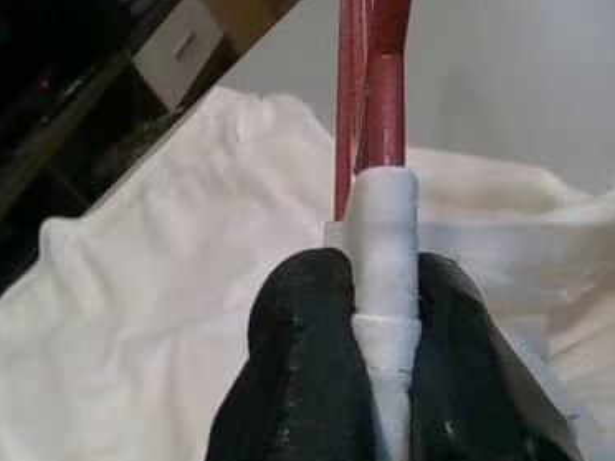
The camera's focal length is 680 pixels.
(1) Distance of pixel (174, 402) from camera < 70 cm? Reply YES or NO.
Solution: YES
(2) Distance of pixel (597, 377) from camera < 9 cm? Reply YES or NO.
Solution: NO
(3) Distance of pixel (407, 395) from camera < 10 cm? Reply YES or NO.
Solution: YES
(4) Distance of pixel (460, 286) from camera < 4 cm? Reply YES or NO.
Solution: NO
